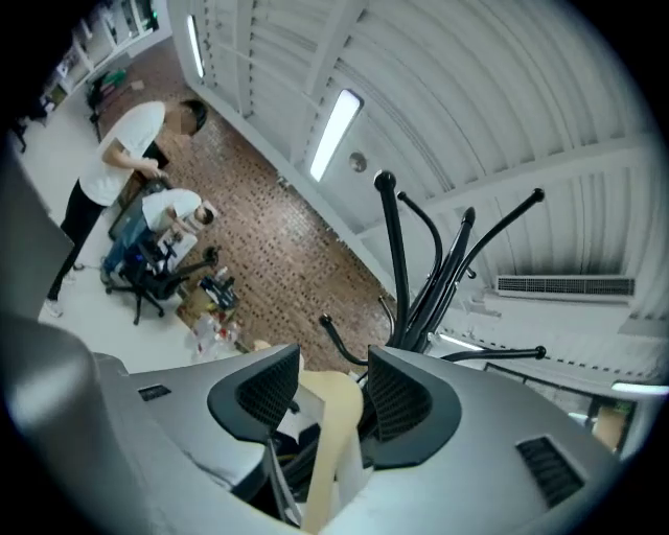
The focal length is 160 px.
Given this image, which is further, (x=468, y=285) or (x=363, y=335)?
(x=363, y=335)

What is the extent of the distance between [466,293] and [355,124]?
11.145 ft

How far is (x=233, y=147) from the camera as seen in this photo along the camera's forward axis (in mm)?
2454

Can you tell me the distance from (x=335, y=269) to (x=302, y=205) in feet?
4.779

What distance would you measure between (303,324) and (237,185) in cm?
293.1

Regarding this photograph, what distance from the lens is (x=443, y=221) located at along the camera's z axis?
2.070m

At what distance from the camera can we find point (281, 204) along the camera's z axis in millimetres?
2852

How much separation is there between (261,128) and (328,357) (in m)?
5.295

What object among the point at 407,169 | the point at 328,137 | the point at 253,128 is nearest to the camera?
the point at 328,137

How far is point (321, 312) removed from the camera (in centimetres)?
308.5

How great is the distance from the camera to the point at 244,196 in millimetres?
2560

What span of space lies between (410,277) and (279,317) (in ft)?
10.013

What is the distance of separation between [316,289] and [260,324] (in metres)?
1.222

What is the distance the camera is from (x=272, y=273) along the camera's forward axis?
107.52 inches

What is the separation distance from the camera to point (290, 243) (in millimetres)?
2889

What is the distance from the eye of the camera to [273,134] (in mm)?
2801

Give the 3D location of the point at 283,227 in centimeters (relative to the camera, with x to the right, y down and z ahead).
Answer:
(-90.7, -68.4, 285.5)

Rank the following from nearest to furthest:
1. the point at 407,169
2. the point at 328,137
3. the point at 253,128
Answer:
the point at 328,137 < the point at 407,169 < the point at 253,128

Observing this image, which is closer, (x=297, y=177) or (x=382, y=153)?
(x=382, y=153)

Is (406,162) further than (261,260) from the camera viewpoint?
No

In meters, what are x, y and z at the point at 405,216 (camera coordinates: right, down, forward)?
(1.210, -0.778, 2.424)

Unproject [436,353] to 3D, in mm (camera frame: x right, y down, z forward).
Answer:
(3604, 3118, 4432)

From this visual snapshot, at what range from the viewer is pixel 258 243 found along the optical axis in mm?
2655
